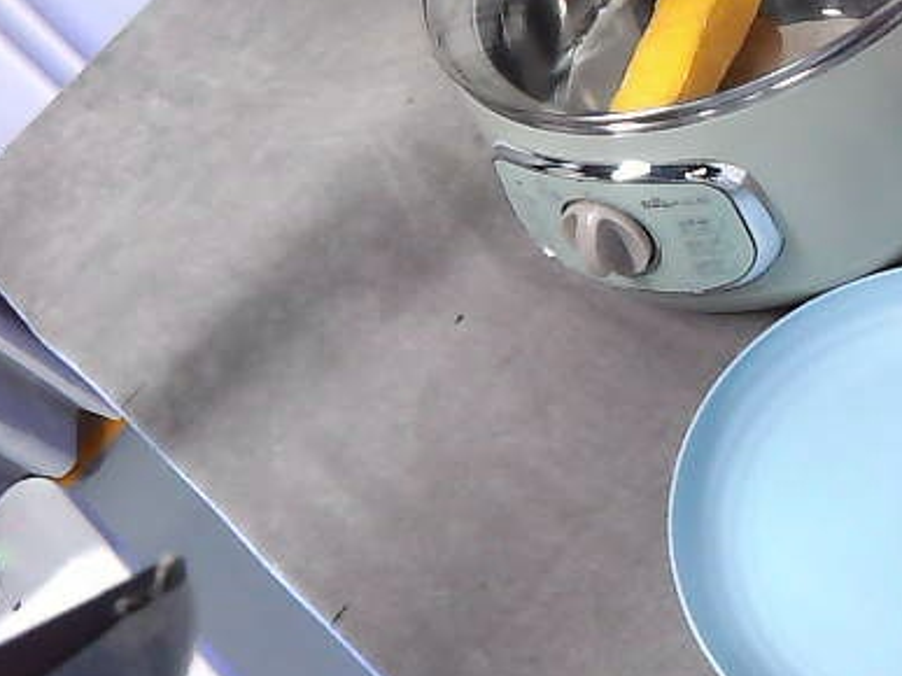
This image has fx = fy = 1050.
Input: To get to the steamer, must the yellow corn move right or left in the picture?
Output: Right
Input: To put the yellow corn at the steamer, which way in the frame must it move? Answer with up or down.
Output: Down
